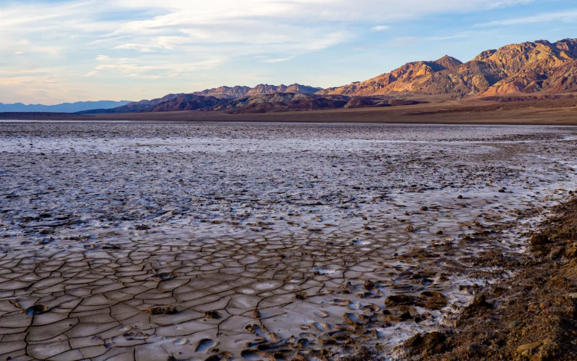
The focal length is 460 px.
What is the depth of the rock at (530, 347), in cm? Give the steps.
Endpoints: (516, 350), (541, 342)
Actual size ≈ 17.4 cm
Apparent size = √((541 − 516)² + (350 − 342)²) = 26 px
Depth = focal length × actual size ÷ apparent size = 460 × 17.4 ÷ 26 = 307.8 cm
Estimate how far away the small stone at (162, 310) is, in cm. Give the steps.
Endpoints: (146, 310), (176, 309)
Actual size ≈ 26.3 cm
Apparent size = √((176 − 146)² + (310 − 309)²) = 30 px
Depth = focal length × actual size ÷ apparent size = 460 × 26.3 ÷ 30 = 403.3 cm
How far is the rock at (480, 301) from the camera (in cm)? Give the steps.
Endpoints: (470, 303), (491, 304)
Actual size ≈ 18.6 cm
Apparent size = √((491 − 470)² + (304 − 303)²) = 21 px
Depth = focal length × actual size ÷ apparent size = 460 × 18.6 ÷ 21 = 407.4 cm
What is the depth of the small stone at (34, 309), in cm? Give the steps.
Endpoints: (24, 312), (47, 307)
Actual size ≈ 20.7 cm
Apparent size = √((47 − 24)² + (312 − 307)²) = 24 px
Depth = focal length × actual size ÷ apparent size = 460 × 20.7 ÷ 24 = 396.8 cm
